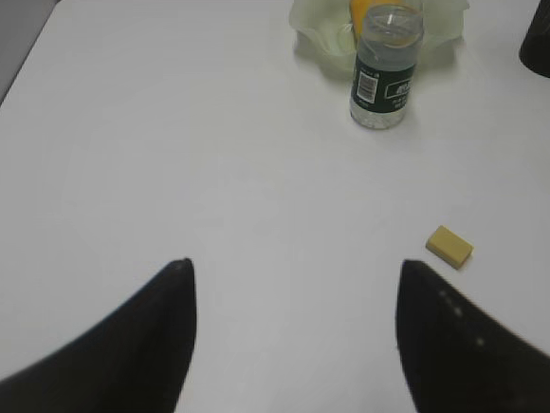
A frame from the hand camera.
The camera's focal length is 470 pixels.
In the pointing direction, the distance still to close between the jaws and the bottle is 328 mm.
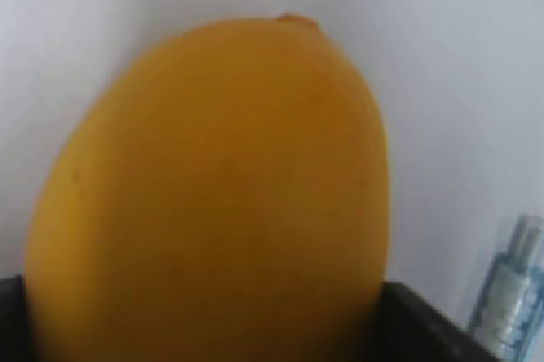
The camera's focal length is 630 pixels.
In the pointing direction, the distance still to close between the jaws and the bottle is 28 mm.
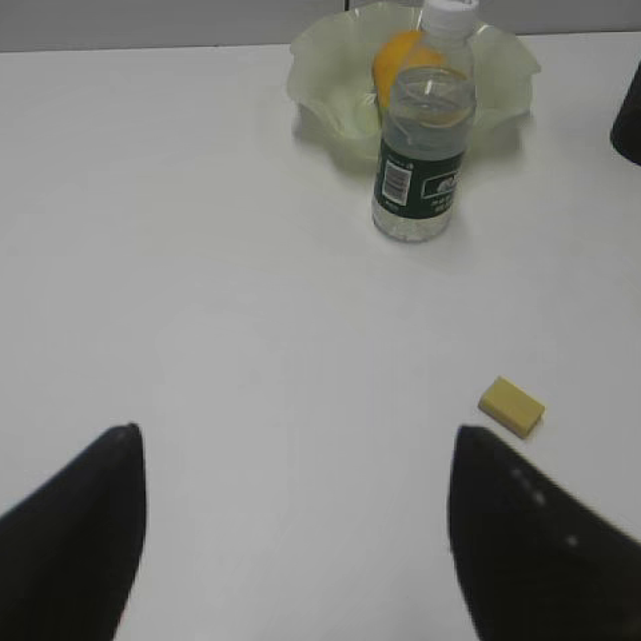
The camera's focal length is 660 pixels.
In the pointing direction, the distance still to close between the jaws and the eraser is 232 mm.
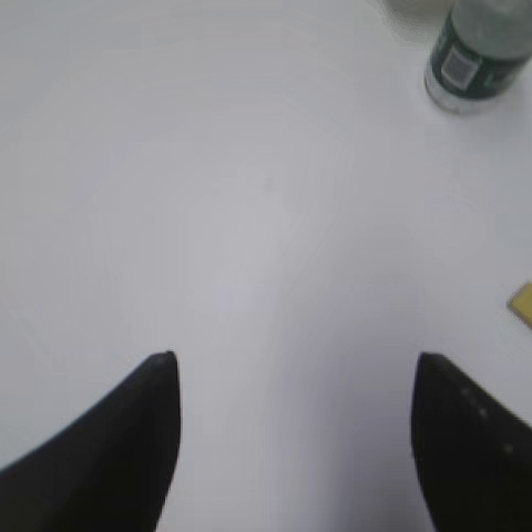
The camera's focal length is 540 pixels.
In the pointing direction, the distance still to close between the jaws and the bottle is 231 mm.
